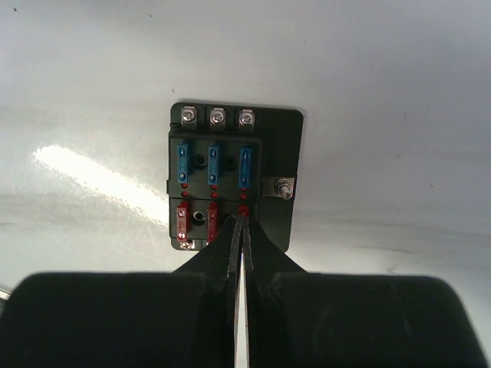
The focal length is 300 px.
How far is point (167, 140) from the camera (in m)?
0.165
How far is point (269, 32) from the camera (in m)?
0.151
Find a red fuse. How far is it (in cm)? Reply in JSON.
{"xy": [182, 216], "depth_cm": 16.1}
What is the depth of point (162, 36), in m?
0.150
